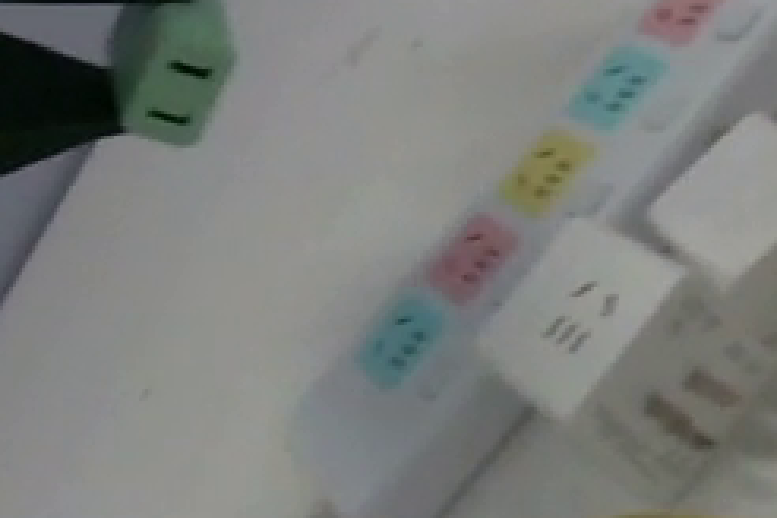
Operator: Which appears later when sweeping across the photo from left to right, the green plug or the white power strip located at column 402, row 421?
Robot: the white power strip
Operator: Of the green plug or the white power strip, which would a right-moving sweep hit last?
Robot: the white power strip
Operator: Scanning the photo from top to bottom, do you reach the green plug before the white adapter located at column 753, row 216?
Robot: yes
